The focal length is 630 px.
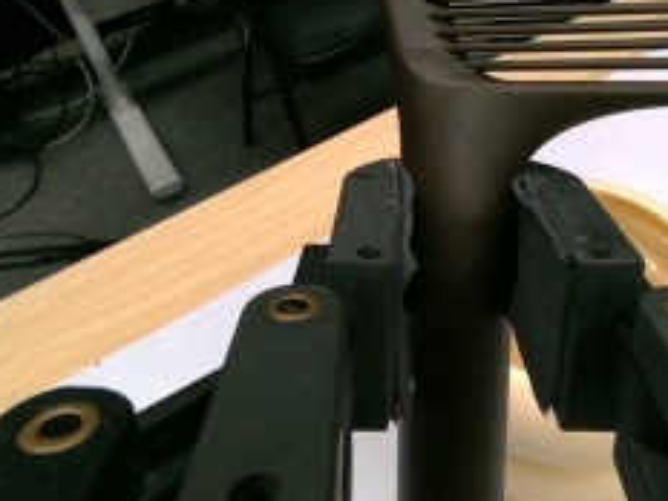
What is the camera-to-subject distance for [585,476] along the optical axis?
0.180 meters

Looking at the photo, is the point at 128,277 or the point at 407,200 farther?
the point at 128,277

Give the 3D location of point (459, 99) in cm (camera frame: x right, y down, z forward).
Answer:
(2.0, -2.4, 9.6)

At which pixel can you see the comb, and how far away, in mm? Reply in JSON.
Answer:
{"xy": [482, 113], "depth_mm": 95}

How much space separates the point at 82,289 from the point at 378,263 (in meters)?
0.346

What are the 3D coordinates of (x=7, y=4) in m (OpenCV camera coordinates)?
(-0.807, -0.617, 1.632)

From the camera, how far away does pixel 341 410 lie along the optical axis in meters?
0.062

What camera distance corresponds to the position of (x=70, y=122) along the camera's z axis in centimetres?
170.7

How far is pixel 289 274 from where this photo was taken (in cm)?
33.7

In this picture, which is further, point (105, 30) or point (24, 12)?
point (105, 30)

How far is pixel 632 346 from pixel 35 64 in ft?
6.655

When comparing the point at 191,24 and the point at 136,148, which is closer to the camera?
the point at 136,148

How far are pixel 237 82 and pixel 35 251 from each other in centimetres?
66.8

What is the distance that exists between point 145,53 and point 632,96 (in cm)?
199.9

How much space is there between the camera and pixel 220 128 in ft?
5.235

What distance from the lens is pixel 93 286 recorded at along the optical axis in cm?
38.8

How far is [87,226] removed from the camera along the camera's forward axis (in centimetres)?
144.1

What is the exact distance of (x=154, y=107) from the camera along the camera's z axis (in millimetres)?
1709
